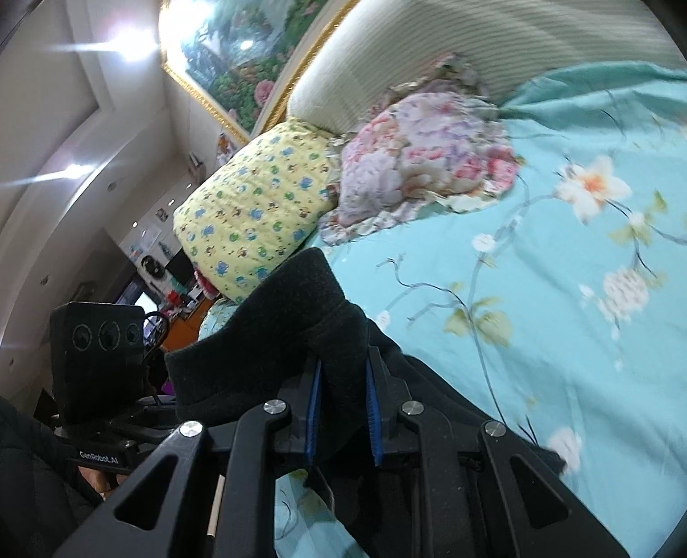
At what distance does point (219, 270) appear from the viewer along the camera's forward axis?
64.0cm

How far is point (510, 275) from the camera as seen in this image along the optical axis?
23.5cm

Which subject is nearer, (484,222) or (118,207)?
(484,222)

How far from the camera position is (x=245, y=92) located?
41.61 inches

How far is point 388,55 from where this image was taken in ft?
1.288

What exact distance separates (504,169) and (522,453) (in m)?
0.389

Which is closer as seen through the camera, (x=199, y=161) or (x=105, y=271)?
(x=199, y=161)

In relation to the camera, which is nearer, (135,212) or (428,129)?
(428,129)

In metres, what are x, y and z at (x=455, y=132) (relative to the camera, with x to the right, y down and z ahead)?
(0.177, -0.234, 0.366)

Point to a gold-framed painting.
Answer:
[237, 48]

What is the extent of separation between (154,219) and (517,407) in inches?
131.14

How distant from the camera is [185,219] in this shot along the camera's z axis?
2.256 ft

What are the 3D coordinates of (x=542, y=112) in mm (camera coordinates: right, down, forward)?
(297, -250, 271)

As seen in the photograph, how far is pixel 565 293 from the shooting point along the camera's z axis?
0.175m

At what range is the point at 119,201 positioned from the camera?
2163 millimetres

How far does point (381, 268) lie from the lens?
42.8cm

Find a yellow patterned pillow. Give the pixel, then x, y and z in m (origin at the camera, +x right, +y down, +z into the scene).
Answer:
(255,208), at (-0.230, -0.183, 0.677)

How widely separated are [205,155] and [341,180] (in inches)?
82.72

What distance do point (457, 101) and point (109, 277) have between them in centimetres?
488.4
